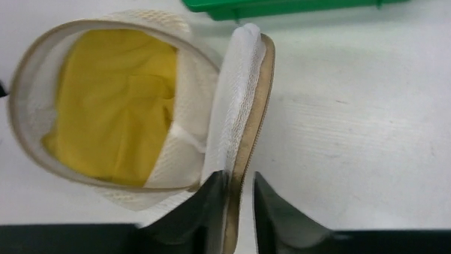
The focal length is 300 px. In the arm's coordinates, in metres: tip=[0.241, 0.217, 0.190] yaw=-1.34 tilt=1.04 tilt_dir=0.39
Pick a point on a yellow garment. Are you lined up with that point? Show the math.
Yellow garment: at (113, 102)
Spot straight below the gripper: (236, 172)
Error right in the image ≈ -0.130 m
Error up in the image ≈ 0.062 m
Image right, in the arm's axes = (cos(yaw), sin(yaw)) = (cos(-1.34), sin(-1.34)) = (0.229, -0.973)
Image up, in the arm's axes = (-sin(yaw), cos(yaw)) = (0.973, 0.229)
Move = error right × image right + error up × image up = -0.130 × (0.229, -0.973) + 0.062 × (0.973, 0.229) = (0.031, 0.141) m
Goal = tip + move = (0.241, 0.217) + (0.031, 0.141) = (0.272, 0.358) m
Distance to move = √(0.031² + 0.141²) = 0.144 m
Lined up (within 0.02 m)? 0.144 ≥ 0.02, so no
